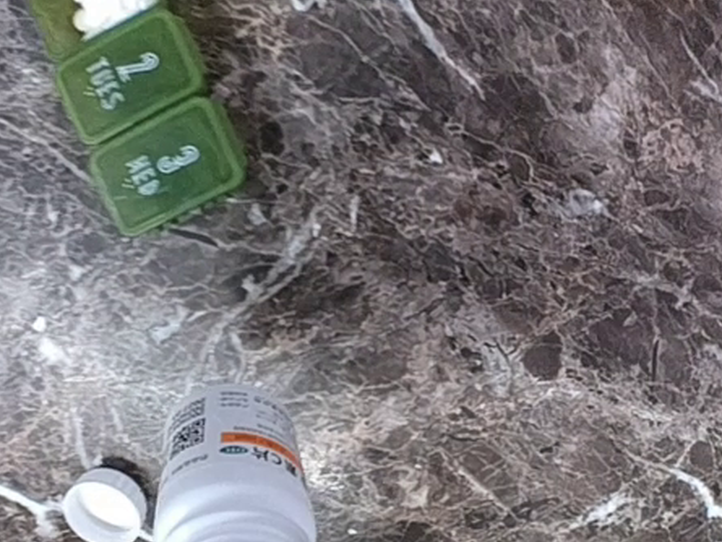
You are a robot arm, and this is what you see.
<question>What's the z-distance of the spot at (328,159) from the camera?
1: 0.173 meters 2: 0.258 meters</question>
<answer>1</answer>
<question>depth of the spot at (422,179)
1: 0.177 meters 2: 0.366 meters 3: 0.254 meters</question>
<answer>1</answer>
<question>Is the separation between the spot at (575,322) and the camera under 0.1 meters?
1: No 2: Yes</question>
<answer>1</answer>
<question>How far away from the viewer does the spot at (245,365) sit?
1: 0.086 meters 2: 0.180 meters</question>
<answer>2</answer>
<question>From the camera, how far is the spot at (390,46)?
1: 0.169 meters 2: 0.563 meters 3: 0.093 meters 4: 0.309 meters</question>
<answer>1</answer>
